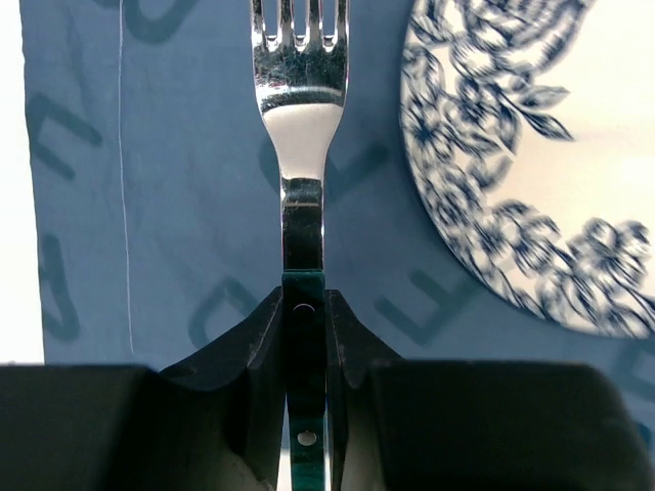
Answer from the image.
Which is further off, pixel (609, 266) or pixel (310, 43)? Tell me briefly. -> The farther one is pixel (609, 266).
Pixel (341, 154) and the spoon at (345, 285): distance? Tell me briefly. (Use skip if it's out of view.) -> skip
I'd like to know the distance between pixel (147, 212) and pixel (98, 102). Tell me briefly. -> Estimated: 0.058 m.
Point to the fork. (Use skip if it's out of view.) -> (302, 114)
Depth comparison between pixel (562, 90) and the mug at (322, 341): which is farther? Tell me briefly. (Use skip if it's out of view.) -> skip
